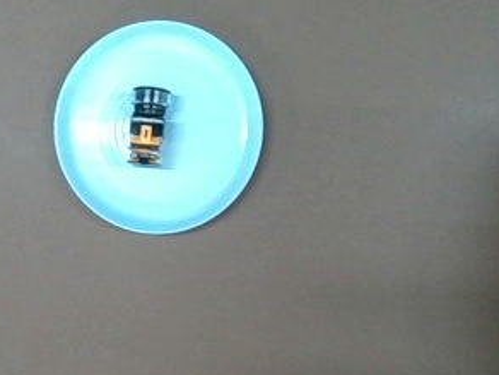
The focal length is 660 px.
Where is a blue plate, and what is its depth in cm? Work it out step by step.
Location: (211, 149)
Endpoints: (158, 21), (158, 233)
Size in pixels = 233 - 21 = 212 px
Actual size ≈ 18.5 cm
Distance = focal length · actual size / size in pixels = 660 · 18.5 / 212 = 57.6 cm
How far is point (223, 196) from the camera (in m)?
0.596
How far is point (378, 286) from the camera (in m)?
0.606
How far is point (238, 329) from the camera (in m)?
0.623
